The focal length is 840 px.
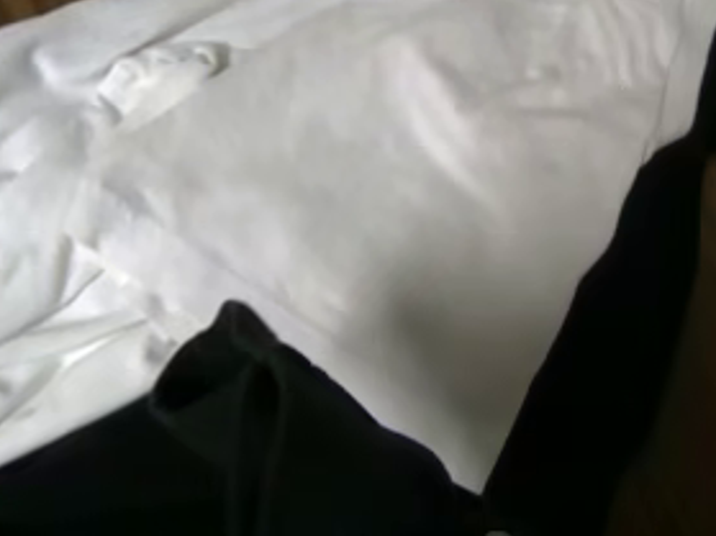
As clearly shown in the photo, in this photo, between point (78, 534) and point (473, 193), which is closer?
point (78, 534)

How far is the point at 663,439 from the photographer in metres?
0.304

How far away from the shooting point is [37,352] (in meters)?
0.275

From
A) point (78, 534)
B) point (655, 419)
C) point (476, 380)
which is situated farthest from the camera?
point (655, 419)

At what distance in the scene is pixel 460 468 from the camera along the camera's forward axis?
275 mm

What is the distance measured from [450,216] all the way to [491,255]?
20 millimetres

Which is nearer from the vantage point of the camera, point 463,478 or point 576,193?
point 463,478

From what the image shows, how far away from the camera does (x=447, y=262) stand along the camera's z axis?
0.288 metres

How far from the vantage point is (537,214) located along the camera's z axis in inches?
11.65

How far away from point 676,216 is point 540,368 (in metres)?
0.088

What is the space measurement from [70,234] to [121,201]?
1.9cm

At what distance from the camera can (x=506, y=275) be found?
28.9 cm

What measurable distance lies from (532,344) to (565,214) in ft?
0.165

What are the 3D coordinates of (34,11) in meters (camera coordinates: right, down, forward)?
(-0.120, -0.096, 0.331)

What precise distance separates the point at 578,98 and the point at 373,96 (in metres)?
0.079

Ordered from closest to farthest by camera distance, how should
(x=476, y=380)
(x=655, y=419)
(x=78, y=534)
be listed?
(x=78, y=534)
(x=476, y=380)
(x=655, y=419)

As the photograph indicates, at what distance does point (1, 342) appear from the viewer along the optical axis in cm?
27.5

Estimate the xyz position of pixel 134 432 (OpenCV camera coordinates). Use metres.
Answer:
(-0.068, 0.051, 0.268)

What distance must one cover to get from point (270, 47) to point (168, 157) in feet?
0.189

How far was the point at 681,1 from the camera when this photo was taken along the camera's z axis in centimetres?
34.4

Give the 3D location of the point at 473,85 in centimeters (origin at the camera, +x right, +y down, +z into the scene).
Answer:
(4.4, -6.8, 30.9)

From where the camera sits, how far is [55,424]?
10.66 inches
